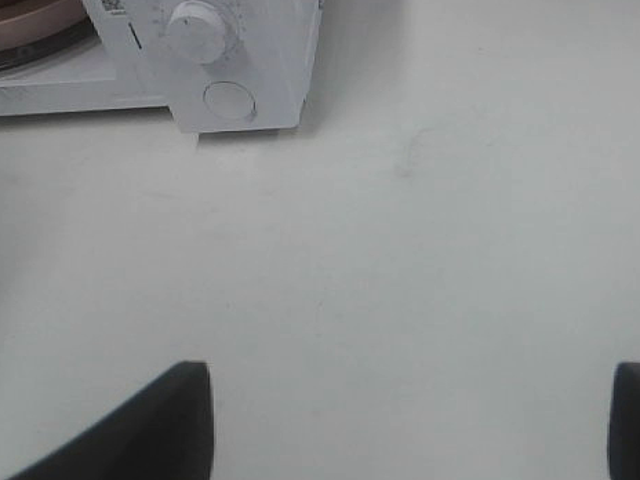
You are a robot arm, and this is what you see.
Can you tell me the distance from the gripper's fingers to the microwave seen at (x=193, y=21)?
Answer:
roughly 37.9 cm
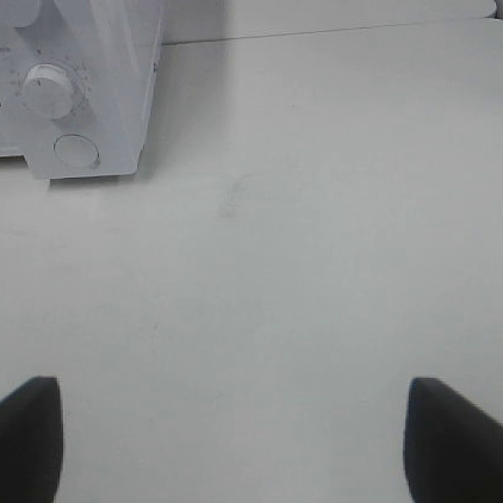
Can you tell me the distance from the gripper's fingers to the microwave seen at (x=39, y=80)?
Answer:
roughly 38.0 cm
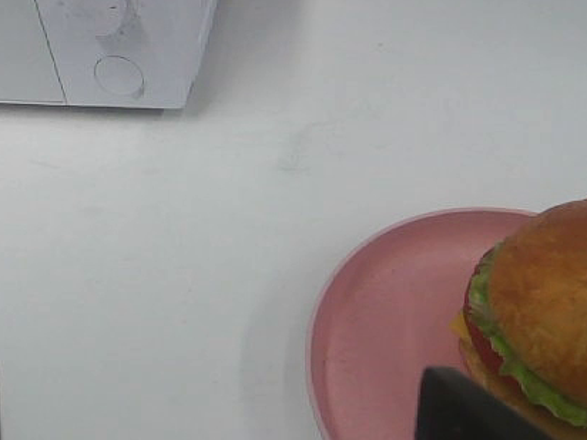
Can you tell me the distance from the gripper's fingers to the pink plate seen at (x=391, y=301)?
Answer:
roughly 30.1 cm
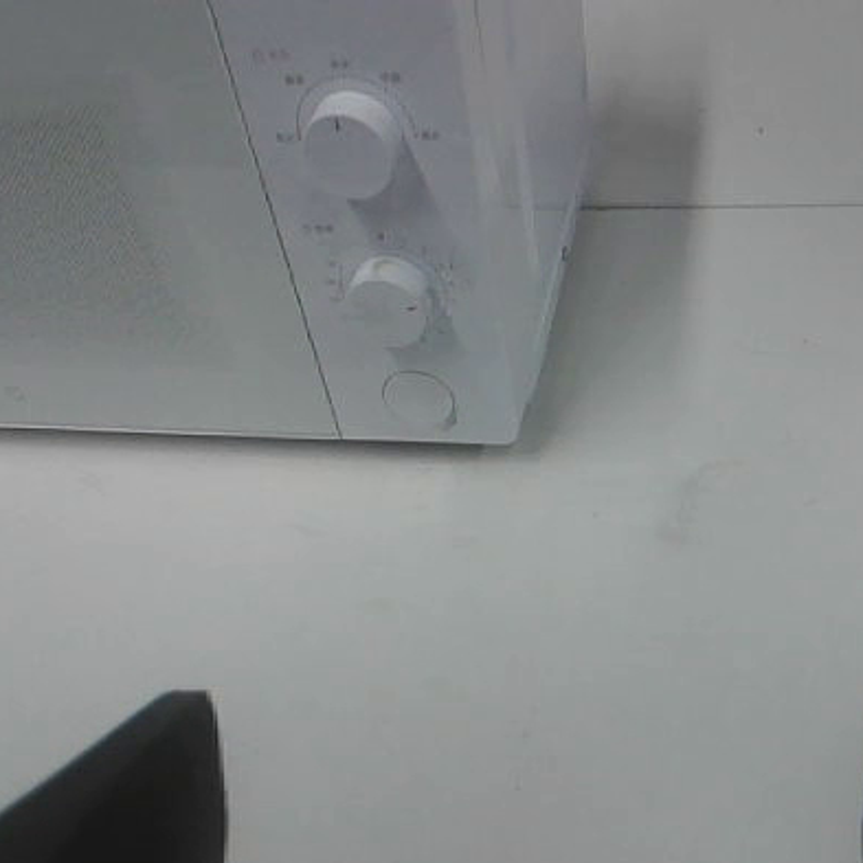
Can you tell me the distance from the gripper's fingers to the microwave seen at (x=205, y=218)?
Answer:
roughly 41.3 cm
